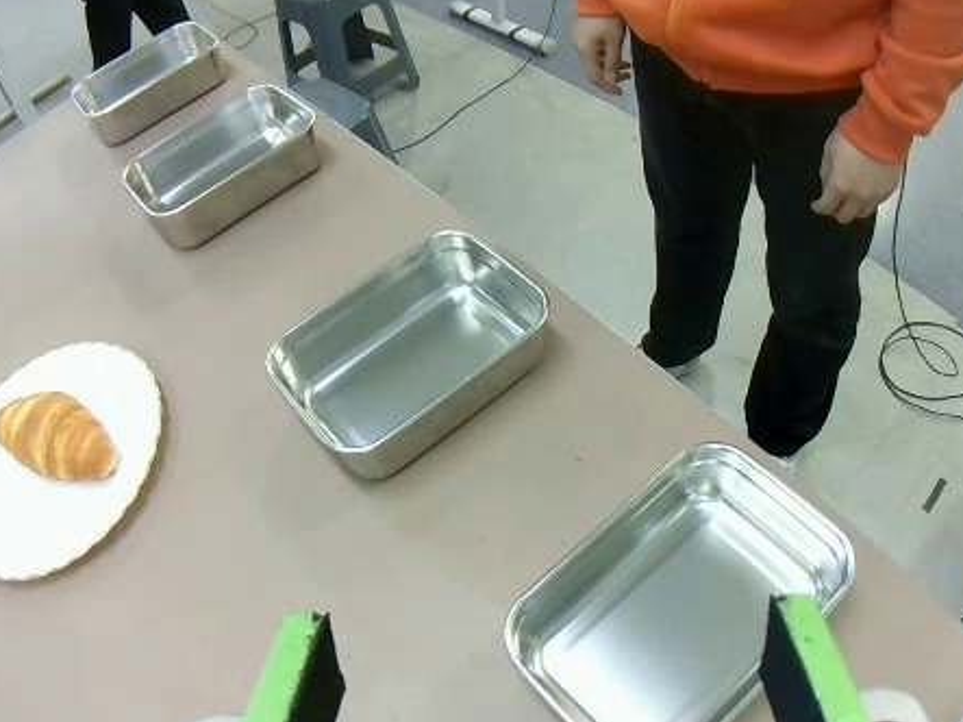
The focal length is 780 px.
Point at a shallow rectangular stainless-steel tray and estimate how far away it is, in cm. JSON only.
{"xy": [642, 636], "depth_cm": 45.3}
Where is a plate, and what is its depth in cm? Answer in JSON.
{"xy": [22, 523], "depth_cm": 53.3}
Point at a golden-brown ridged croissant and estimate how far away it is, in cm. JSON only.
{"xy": [46, 429], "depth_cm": 54.6}
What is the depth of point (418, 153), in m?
2.092
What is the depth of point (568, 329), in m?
0.589
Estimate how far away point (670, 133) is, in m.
1.036
